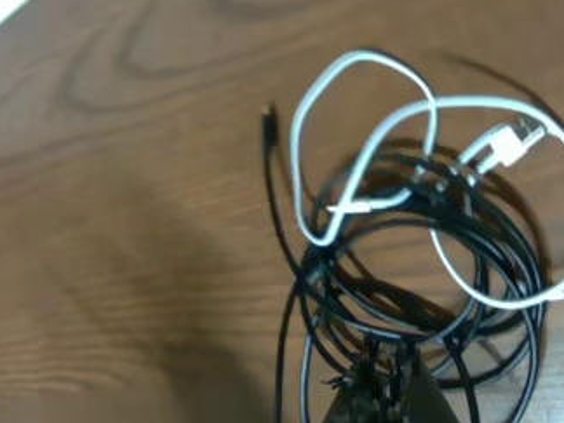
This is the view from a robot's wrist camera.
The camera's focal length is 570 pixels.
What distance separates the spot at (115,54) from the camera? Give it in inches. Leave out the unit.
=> 18.7
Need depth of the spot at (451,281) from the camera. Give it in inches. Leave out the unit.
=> 11.8
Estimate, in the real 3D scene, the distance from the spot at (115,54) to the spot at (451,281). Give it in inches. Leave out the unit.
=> 12.9
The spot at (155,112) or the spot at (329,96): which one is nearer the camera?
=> spot at (329,96)
